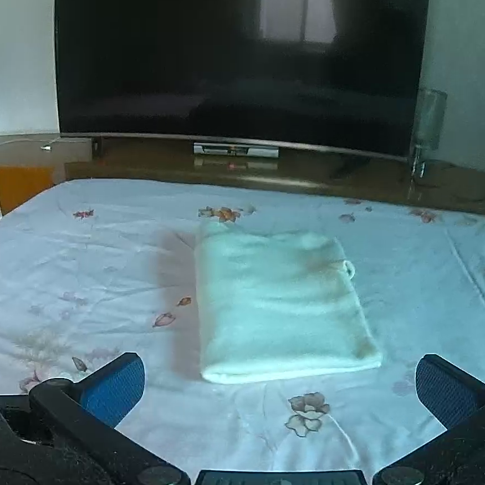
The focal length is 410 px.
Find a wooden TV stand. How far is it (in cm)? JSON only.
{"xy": [24, 166], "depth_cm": 120.0}
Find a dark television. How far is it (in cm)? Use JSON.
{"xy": [276, 36], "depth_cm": 105.9}
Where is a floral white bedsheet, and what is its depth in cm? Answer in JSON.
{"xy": [86, 276], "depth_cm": 50.6}
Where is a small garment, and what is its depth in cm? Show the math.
Location: (280, 309)
Edges: (198, 304), (356, 295)
Size in the image = √((356 - 198)² + (304 - 295)²) = 158 px
True size ≈ 17.6 cm
Distance from the camera = focal length · true size / size in the image = 410 · 17.6 / 158 = 45.7 cm
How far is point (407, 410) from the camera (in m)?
0.36
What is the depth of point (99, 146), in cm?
129.1
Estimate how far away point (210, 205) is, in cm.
72.9
